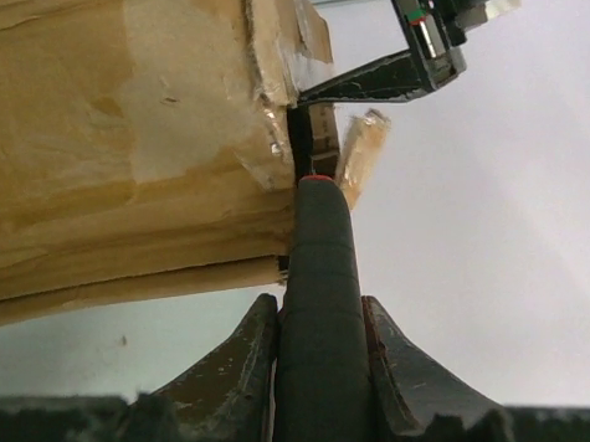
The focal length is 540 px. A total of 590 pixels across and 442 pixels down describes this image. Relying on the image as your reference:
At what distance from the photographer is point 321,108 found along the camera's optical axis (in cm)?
27.1

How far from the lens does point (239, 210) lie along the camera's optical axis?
221mm

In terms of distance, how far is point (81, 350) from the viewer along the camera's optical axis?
0.42m

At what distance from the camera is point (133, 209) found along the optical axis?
22.3 cm

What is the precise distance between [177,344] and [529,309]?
0.56 m

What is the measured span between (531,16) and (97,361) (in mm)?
841

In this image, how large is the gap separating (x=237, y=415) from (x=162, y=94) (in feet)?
0.52

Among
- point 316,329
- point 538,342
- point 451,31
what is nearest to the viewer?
point 316,329

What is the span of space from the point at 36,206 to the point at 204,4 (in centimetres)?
10.7

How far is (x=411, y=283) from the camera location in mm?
874

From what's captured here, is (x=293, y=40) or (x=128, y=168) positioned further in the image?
(x=293, y=40)

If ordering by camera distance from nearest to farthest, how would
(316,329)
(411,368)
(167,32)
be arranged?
(411,368)
(316,329)
(167,32)

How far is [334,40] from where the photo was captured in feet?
3.10

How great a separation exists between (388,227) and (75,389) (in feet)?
1.95

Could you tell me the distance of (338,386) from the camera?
9.8cm

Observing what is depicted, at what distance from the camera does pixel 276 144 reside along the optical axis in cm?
21.0

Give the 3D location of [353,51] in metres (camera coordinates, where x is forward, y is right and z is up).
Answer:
(0.940, 0.103, 0.296)

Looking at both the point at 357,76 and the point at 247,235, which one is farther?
the point at 357,76

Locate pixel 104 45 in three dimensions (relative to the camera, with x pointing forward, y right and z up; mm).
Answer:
(204, -70, 65)

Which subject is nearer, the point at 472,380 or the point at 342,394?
the point at 342,394

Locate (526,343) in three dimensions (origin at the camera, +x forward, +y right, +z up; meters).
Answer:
(0.828, 0.369, -0.195)

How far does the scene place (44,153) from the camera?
21.8 centimetres

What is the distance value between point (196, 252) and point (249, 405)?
0.498 ft
